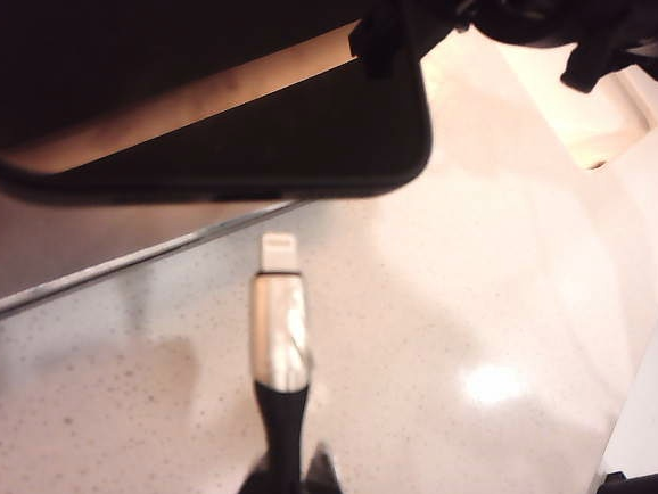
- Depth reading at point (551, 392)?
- 291 millimetres
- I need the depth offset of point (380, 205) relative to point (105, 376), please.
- 119 millimetres
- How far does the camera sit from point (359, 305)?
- 230 millimetres
